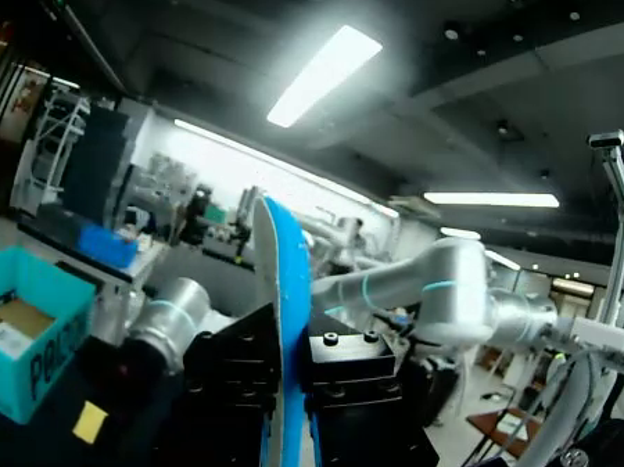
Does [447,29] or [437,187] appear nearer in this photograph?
[447,29]

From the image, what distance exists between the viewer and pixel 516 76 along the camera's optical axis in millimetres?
1521

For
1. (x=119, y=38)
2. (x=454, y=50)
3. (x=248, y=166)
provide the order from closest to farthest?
(x=454, y=50) → (x=119, y=38) → (x=248, y=166)

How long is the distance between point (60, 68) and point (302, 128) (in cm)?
422.0

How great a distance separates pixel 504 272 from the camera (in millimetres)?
4814

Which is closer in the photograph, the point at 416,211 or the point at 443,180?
the point at 443,180

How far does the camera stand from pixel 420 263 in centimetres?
49.2

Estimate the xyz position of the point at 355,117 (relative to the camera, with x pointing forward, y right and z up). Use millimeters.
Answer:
(3181, 524, 1332)

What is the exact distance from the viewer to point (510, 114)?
7.637 feet

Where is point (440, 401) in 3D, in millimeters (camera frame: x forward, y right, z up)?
(1937, 1055, -1379)

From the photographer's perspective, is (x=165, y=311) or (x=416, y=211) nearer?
(x=165, y=311)

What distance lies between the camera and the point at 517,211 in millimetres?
4112

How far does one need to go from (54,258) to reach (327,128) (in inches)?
136.82

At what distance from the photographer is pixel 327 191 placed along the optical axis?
5.01m

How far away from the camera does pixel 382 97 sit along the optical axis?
2798 millimetres

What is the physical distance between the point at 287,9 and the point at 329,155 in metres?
2.85

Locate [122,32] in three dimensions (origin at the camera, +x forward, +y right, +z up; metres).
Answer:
(2.622, -2.522, 2.659)

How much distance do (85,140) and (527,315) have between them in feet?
7.55

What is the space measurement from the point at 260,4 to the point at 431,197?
3796 mm

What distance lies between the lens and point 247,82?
3445 mm

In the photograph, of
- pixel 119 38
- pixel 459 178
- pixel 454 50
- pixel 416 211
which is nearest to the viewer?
pixel 454 50

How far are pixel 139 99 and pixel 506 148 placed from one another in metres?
5.56

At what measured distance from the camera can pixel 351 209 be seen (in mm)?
5086
